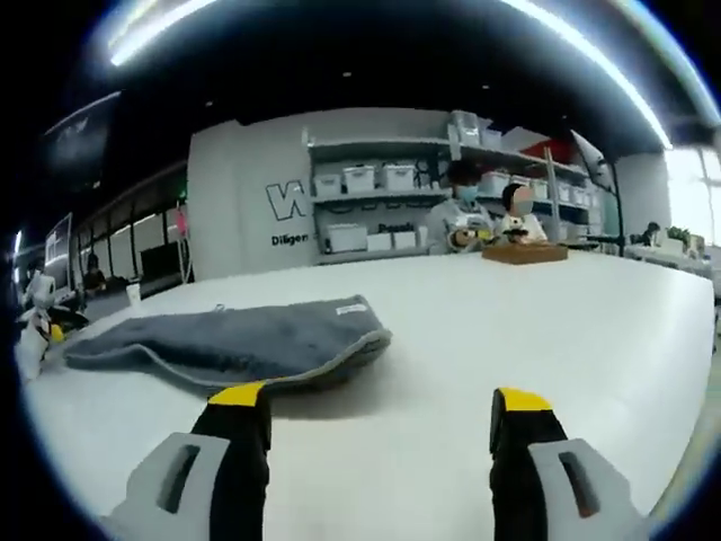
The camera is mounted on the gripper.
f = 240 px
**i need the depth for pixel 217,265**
2.49 m

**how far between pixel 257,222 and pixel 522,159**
3.43 m

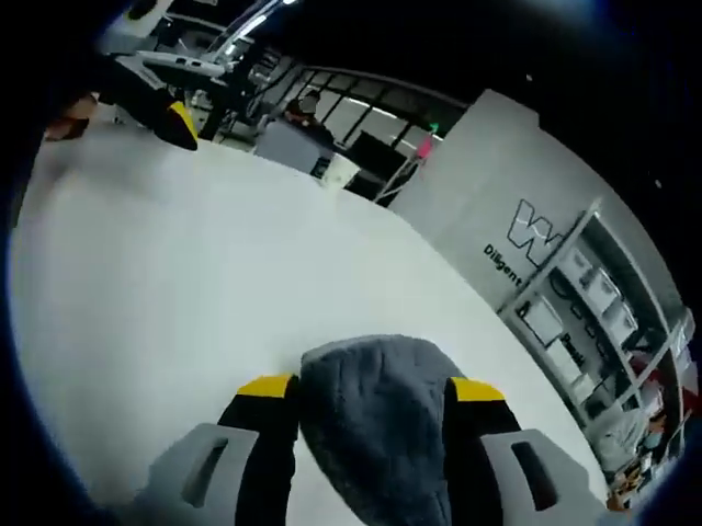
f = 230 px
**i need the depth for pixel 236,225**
0.20 m

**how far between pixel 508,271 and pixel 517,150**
1.32 m

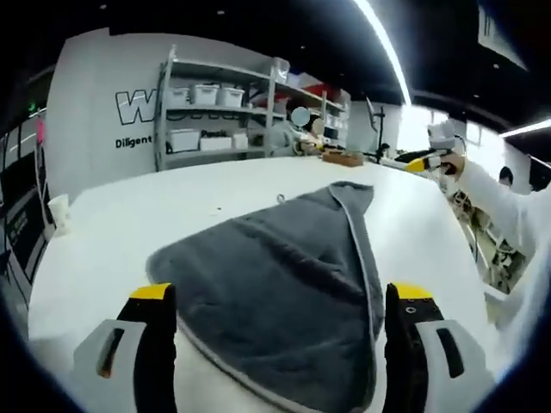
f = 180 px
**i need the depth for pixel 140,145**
1.76 m

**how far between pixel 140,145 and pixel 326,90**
4.69 m

